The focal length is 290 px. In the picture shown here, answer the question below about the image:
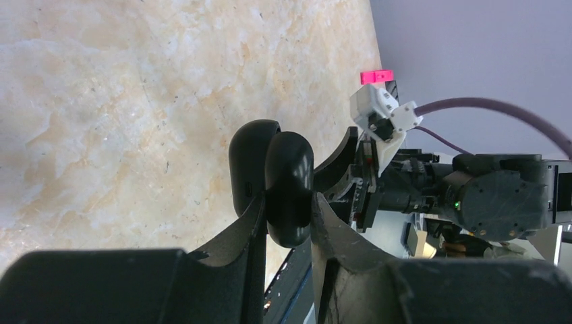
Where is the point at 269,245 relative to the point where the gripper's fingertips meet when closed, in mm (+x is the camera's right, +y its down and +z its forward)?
(-29, 96, 254)

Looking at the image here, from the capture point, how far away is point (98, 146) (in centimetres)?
22.6

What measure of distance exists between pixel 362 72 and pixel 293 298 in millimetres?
461

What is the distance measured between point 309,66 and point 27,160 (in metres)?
0.370

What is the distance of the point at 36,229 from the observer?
7.78 inches

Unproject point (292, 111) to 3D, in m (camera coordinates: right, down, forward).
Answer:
(0.002, -0.075, 0.429)

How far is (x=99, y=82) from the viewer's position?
224mm

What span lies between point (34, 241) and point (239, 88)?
0.231 meters

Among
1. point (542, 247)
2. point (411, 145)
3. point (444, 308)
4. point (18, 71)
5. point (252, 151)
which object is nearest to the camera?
point (444, 308)

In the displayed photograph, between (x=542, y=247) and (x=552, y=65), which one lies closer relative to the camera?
(x=552, y=65)

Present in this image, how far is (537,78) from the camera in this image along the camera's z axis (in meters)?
0.624

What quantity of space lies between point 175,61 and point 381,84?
55.9cm

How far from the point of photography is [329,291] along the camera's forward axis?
0.075 meters

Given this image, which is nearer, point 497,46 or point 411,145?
point 497,46

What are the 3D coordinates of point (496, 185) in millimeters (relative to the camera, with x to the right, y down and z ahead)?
(164, 19, 229)

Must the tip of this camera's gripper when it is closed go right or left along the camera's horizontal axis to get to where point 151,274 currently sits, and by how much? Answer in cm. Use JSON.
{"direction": "left", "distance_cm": 1.6}

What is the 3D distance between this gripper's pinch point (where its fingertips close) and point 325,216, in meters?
0.040

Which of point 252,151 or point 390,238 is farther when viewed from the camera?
point 390,238

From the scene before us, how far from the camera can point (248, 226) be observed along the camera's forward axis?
0.326 feet

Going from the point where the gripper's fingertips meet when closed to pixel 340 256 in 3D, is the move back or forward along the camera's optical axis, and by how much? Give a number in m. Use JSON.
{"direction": "back", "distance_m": 0.076}

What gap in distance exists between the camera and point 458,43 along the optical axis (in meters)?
0.656

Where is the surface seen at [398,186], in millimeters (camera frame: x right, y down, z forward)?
(112, 25, 300)

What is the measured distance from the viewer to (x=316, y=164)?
493 millimetres

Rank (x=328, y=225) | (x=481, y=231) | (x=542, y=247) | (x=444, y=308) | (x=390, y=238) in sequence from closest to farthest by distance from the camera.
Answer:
1. (x=444, y=308)
2. (x=328, y=225)
3. (x=481, y=231)
4. (x=390, y=238)
5. (x=542, y=247)

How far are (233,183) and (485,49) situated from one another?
28.08 inches

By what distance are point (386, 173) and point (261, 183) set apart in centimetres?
18.4

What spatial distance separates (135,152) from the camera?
0.816ft
